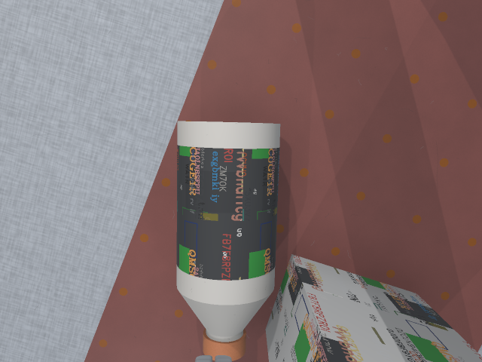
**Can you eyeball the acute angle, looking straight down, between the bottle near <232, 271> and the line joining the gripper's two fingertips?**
90°

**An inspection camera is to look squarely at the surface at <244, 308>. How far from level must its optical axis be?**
49°

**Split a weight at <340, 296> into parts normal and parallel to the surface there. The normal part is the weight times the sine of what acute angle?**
0°

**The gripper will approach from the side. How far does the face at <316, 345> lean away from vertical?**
0°

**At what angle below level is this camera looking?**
82°

